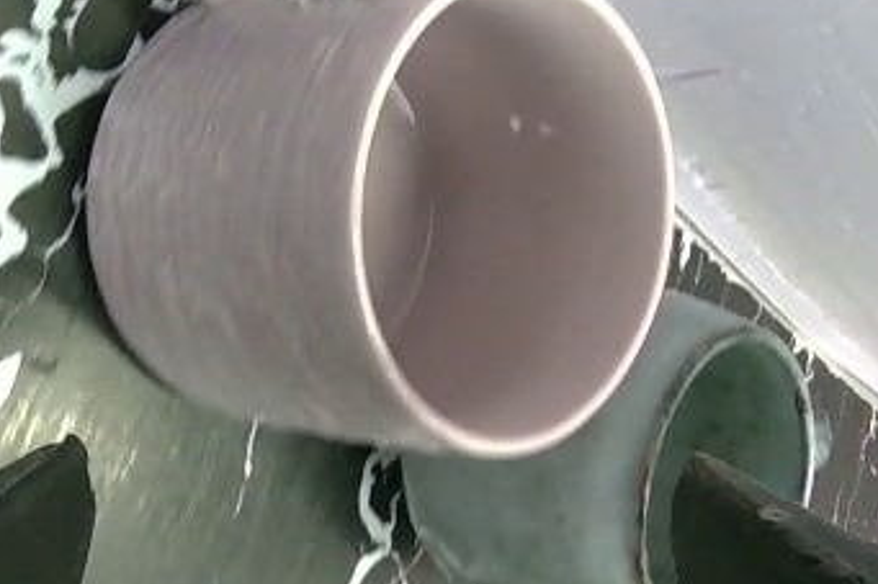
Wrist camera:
how far forward along the tool axis is the mauve mug at (382, 196) relative to the finger tips
About 0.120 meters, forward only.
